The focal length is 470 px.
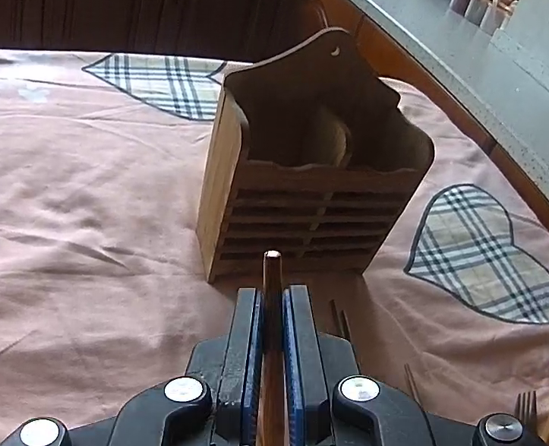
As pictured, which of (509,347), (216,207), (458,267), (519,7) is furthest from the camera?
(519,7)

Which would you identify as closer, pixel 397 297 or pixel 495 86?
pixel 397 297

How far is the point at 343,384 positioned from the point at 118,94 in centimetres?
47.9

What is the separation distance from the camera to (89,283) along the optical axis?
0.315m

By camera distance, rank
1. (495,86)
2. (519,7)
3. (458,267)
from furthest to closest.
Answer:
(519,7) → (495,86) → (458,267)

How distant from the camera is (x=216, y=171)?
0.318 metres

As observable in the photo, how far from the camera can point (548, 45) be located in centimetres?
82.6

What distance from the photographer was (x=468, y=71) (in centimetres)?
73.6

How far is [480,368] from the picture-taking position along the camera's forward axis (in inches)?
13.96

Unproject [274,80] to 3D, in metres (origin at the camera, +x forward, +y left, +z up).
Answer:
(0.309, 0.000, 0.097)

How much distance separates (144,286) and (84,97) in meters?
0.256

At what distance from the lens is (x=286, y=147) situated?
0.334m

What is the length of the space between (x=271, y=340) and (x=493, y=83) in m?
0.775

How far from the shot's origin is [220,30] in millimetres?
1336

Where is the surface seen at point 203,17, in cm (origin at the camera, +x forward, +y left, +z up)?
(129.2, 21.3, 60.7)

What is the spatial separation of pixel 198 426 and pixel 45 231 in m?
0.307

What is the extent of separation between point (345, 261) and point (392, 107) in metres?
0.130

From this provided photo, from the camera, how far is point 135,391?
0.271m

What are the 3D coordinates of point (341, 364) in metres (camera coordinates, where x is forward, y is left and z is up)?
(0.091, -0.013, -0.028)

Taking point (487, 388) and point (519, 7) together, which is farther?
point (519, 7)

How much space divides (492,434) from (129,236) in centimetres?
32.7

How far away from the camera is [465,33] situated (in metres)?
0.951
